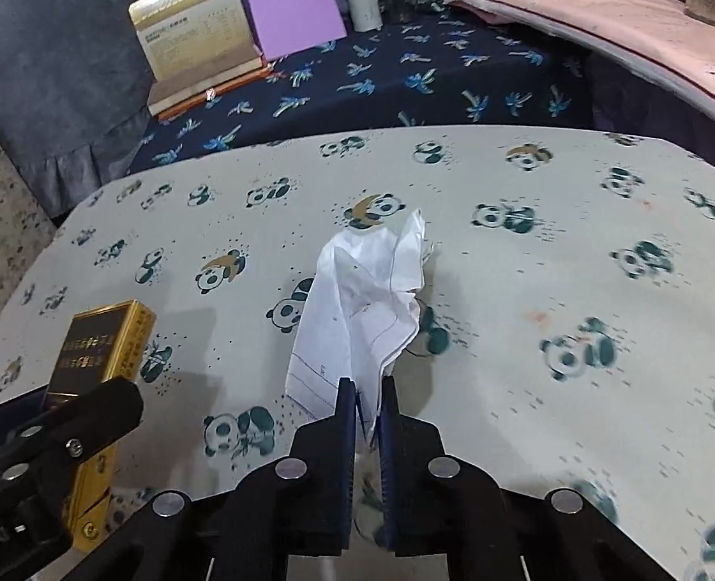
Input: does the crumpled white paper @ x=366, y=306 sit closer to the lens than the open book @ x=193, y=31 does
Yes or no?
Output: yes
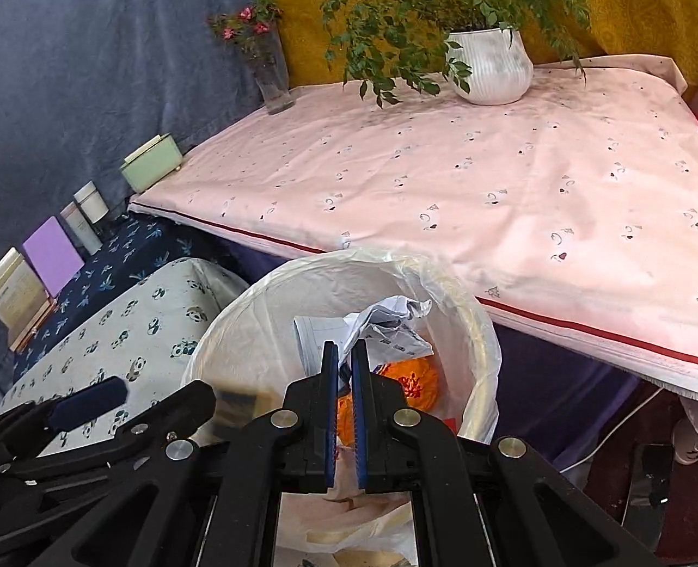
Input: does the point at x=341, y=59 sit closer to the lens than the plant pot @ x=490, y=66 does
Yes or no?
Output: no
